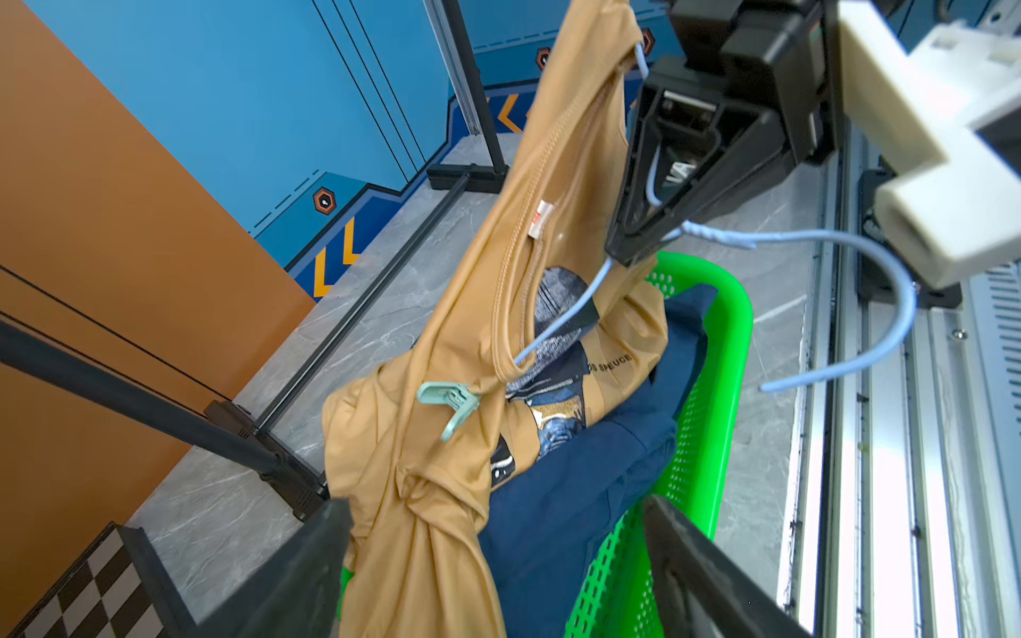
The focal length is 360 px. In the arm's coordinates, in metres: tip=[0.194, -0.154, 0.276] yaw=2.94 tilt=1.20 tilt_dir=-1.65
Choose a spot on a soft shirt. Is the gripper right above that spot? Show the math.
Soft shirt: pixel (442, 552)
Where the gripper would land: (600, 601)
Offset right in the image ≈ -0.080 m
Offset up in the image ≈ 0.017 m
Image right, in the arm's axes = (cos(yaw), sin(yaw)) = (cos(2.94), sin(2.94)) = (-0.980, 0.200)
Image up, in the arm's axes = (-sin(yaw), cos(yaw)) = (-0.200, -0.980)
Move = offset right × image right + offset up × image up = -0.080 × (-0.980, 0.200) + 0.017 × (-0.200, -0.980) = (0.075, -0.033) m
New position = tip + move = (0.194, -0.154) + (0.075, -0.033) = (0.269, -0.187) m
Length of the move = √(0.075² + (-0.033)²) = 0.082 m
Lined up (within 0.02 m)? 0.082 ≥ 0.02, so no
